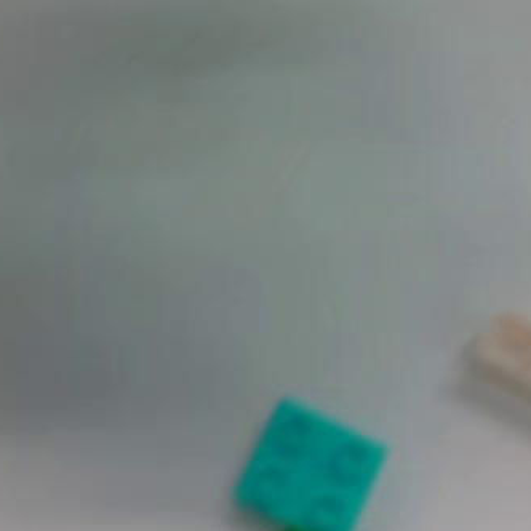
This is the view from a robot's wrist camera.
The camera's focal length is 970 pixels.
(1) Is the width of the teal block above 2 cm?
[1] No [2] Yes
Solution: 2
(2) how far away is the teal block from the camera in this shot
[1] 55.7 cm [2] 25.7 cm
Solution: 2
